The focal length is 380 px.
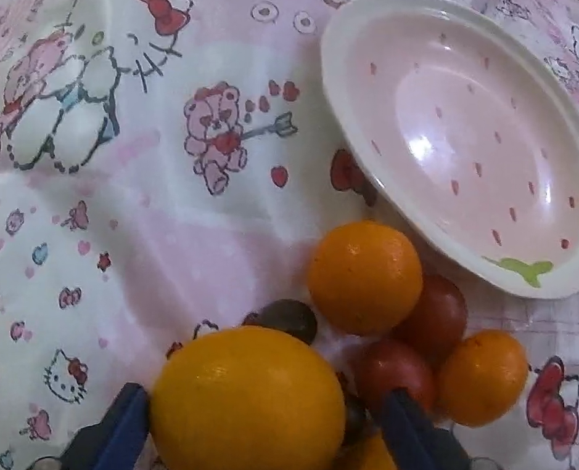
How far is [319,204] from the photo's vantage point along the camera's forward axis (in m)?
0.16

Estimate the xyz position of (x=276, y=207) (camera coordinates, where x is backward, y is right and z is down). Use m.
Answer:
(-0.157, -0.005, -0.012)

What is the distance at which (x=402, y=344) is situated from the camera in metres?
0.14

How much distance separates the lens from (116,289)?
0.13 metres

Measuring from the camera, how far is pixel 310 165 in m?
0.17

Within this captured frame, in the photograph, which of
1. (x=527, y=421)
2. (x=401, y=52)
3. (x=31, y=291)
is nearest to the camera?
(x=31, y=291)

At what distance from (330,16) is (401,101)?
6.5 centimetres

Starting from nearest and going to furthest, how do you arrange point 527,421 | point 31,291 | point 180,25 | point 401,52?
point 31,291 → point 527,421 → point 180,25 → point 401,52

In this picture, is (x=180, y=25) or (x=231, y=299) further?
(x=180, y=25)

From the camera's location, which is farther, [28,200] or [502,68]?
[502,68]

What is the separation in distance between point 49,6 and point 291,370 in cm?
23.9

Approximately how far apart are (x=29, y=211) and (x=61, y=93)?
5.4cm

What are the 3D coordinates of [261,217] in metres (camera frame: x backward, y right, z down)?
(-0.154, -0.011, -0.007)

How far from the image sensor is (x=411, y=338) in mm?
143

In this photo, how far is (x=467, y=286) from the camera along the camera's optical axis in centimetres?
16.3

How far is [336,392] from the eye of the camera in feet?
0.35

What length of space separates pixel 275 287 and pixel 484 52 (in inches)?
8.61

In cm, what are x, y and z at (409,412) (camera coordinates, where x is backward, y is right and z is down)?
(-9.3, 3.4, 4.8)

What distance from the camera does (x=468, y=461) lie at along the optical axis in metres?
0.07

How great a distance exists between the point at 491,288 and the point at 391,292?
0.07m

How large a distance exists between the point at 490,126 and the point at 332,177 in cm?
12.3

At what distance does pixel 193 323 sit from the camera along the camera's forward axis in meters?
0.14
